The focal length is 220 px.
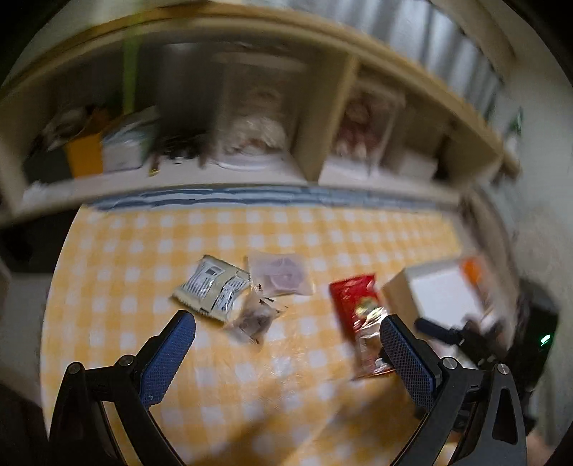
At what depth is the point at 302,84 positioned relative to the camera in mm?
303

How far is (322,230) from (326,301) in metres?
0.102

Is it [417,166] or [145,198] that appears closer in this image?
[145,198]

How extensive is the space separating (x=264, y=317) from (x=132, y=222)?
0.199 meters

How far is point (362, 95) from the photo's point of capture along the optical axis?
14.42 inches

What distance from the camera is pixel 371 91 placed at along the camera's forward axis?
0.313 metres

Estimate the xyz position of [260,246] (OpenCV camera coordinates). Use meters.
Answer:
(-0.031, -0.005, 0.274)

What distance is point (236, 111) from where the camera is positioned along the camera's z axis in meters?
0.305

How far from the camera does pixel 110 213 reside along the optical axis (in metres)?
0.236

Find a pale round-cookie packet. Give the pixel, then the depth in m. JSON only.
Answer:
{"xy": [281, 274], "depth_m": 0.257}

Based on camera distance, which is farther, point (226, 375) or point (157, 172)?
point (157, 172)

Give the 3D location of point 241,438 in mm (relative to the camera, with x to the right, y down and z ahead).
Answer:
(-40, 168, 151)

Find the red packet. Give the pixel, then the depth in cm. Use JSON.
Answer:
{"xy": [360, 312], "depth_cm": 24.5}

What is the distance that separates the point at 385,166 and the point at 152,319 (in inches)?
22.78

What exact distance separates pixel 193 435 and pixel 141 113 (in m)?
0.503

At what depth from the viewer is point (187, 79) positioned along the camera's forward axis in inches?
13.66

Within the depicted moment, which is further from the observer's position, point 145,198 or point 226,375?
point 145,198

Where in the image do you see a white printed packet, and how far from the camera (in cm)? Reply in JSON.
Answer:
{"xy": [211, 289], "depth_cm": 21.2}

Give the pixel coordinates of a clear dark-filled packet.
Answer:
[254,315]

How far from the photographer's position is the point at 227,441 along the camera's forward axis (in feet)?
0.480

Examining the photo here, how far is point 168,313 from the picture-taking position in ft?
0.650
